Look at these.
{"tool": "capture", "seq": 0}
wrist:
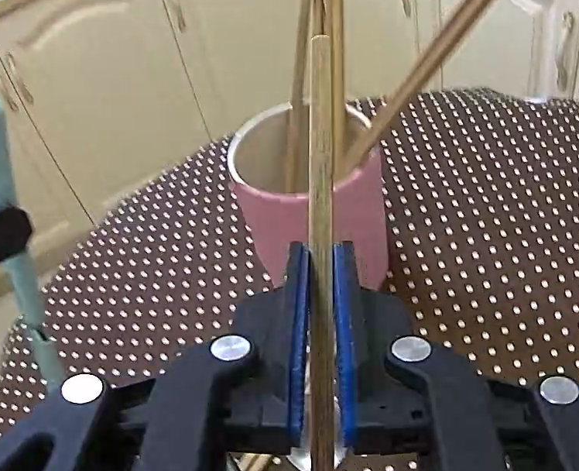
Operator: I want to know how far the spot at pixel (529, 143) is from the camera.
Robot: 0.408m.
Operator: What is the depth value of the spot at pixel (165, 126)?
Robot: 1.350m.
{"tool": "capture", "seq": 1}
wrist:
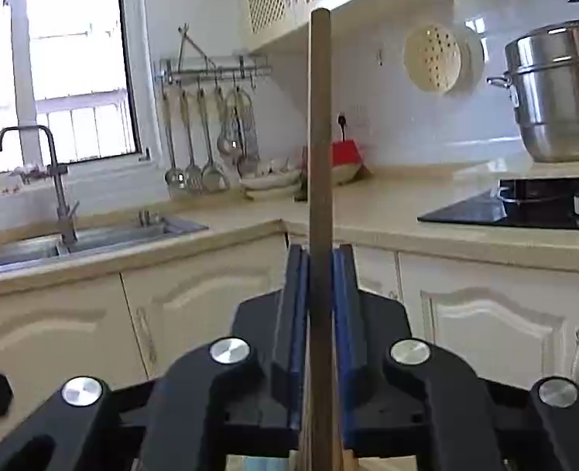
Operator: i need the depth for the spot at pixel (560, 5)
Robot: 0.965m.
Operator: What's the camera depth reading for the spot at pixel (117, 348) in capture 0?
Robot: 0.357m.
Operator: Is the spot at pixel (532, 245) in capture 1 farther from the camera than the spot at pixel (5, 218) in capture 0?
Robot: Yes.
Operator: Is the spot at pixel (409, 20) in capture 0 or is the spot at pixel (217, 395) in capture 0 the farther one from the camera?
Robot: The spot at pixel (409, 20) in capture 0.
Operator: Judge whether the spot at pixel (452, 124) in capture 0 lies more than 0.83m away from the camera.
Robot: No.
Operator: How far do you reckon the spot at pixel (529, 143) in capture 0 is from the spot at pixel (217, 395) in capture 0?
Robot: 0.419m.
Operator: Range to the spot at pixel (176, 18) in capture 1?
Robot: 1.608m.
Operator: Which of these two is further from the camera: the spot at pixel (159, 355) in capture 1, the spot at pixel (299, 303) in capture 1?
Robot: The spot at pixel (159, 355) in capture 1.
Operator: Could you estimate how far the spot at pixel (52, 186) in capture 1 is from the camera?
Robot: 1.443m.
